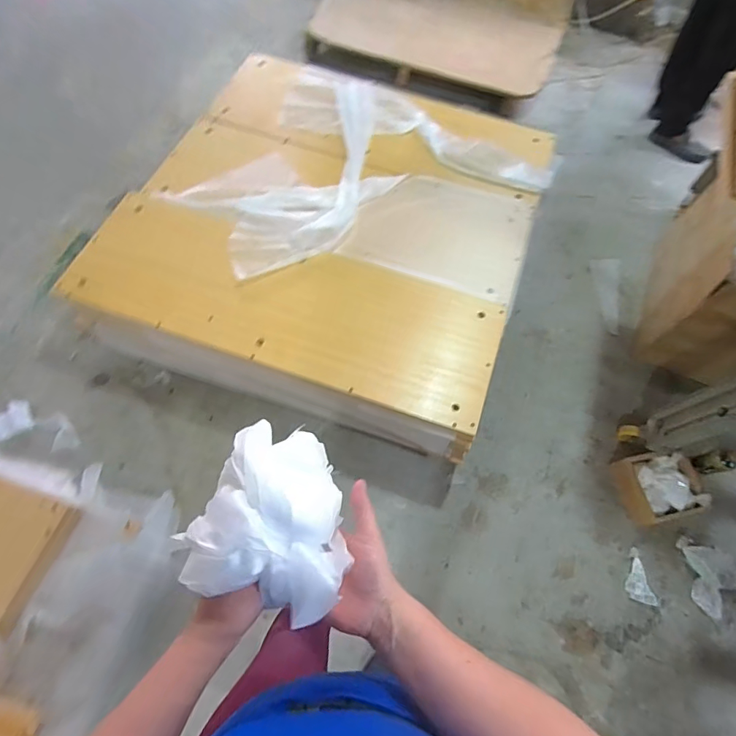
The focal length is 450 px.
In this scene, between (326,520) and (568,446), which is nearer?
(326,520)

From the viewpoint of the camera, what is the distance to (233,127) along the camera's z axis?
5.200 ft

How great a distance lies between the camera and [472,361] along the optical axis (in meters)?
1.204

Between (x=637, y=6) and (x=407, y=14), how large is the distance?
1.048m

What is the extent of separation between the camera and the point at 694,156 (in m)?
1.760

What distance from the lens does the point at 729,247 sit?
1190 mm

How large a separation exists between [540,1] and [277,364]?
2.041m

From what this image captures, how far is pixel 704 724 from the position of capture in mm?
1113

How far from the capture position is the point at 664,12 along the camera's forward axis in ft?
6.601

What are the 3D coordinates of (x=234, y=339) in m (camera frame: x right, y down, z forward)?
(-0.352, -0.076, 1.189)

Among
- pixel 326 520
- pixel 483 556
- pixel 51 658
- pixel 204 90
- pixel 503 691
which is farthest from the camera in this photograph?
pixel 204 90

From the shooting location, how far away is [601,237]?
1.736 meters

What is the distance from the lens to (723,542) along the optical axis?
1.292 metres

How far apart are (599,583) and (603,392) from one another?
0.572m

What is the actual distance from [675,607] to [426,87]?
221.4 cm

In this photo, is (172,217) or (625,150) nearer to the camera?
(172,217)

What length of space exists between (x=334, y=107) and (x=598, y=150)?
114.3 cm

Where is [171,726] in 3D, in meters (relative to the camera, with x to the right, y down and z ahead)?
(-0.157, 0.287, 0.360)

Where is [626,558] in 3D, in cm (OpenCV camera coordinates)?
(72.8, 53.6, 126.9)

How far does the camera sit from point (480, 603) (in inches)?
47.94

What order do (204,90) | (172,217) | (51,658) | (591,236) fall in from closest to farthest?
(51,658)
(172,217)
(591,236)
(204,90)

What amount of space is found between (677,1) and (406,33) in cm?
118.5

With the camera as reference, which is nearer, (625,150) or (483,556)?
(483,556)
